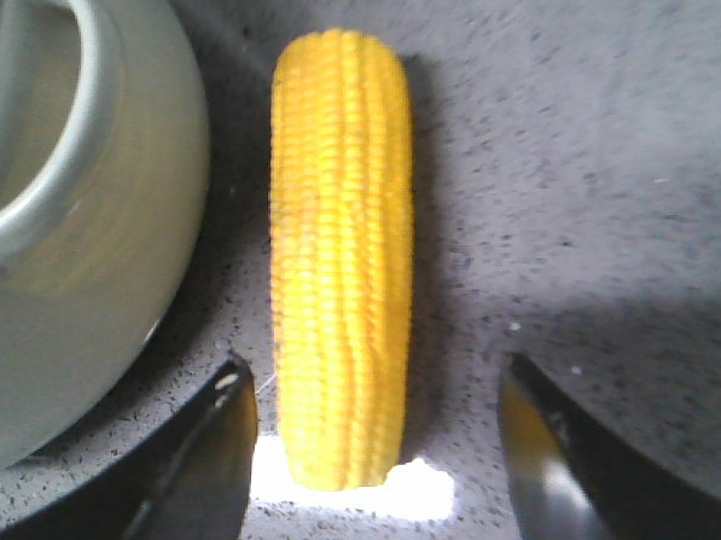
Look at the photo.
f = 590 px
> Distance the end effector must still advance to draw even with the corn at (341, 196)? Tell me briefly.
About 8.3 cm, forward only.
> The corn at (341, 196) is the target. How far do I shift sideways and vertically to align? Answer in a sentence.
Move 1.0 cm left and 1.7 cm up to align with the corn at (341, 196).
